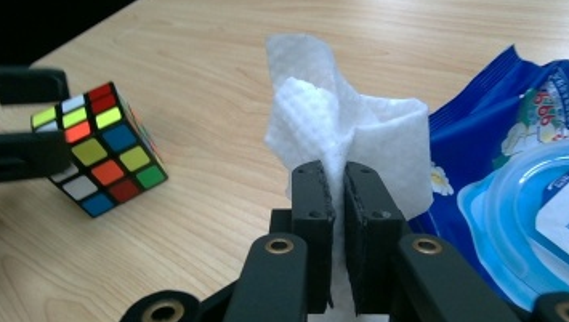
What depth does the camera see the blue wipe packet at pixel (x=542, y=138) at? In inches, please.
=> Somewhere near 6.8 inches.
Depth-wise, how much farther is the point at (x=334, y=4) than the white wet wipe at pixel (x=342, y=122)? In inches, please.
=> It's 10.1 inches deeper.
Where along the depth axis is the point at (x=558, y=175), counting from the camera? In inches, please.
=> Around 6.0 inches.
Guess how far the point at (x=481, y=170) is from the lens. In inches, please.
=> The camera is 6.7 inches from the point at (x=481, y=170).
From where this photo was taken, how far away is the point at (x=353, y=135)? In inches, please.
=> Its depth is about 4.5 inches.
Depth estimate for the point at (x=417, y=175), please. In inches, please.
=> Looks like 5.0 inches.
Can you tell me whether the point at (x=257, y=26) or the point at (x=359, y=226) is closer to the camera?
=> The point at (x=359, y=226) is in front.
